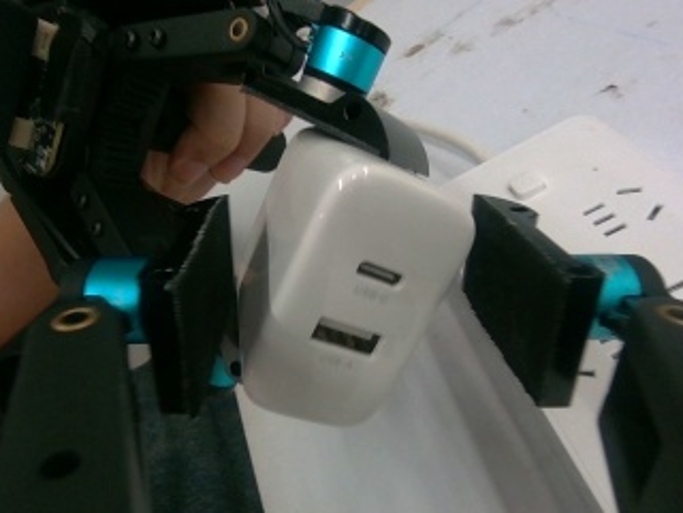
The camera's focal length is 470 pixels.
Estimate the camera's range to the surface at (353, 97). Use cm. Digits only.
9.3
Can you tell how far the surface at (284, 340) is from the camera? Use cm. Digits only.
9.4
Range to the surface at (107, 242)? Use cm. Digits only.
12.5
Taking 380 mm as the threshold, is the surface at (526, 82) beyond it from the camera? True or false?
false
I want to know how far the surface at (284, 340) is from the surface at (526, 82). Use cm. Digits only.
27.1
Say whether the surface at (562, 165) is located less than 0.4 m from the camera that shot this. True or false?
true
